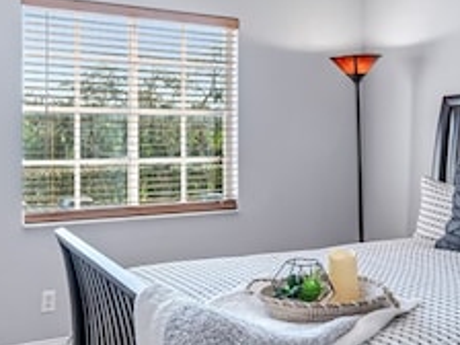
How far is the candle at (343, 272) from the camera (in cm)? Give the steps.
Edge pixels: (339, 248), (348, 303)
Physical size: about 17.1 cm
Apparent size = sqrt((348 - 339)^2 + (303 - 248)^2) = 56 px
Focal length: about 630 px
Depth = focal length * physical size / apparent size = 630 * 17.1 / 56 = 192.4 cm
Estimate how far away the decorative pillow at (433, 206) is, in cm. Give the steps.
Edge pixels: (437, 180), (430, 242)
Physical size: about 34.2 cm
Apparent size = sqrt((437 - 430)^2 + (242 - 180)^2) = 62 px
Depth = focal length * physical size / apparent size = 630 * 34.2 / 62 = 347.5 cm
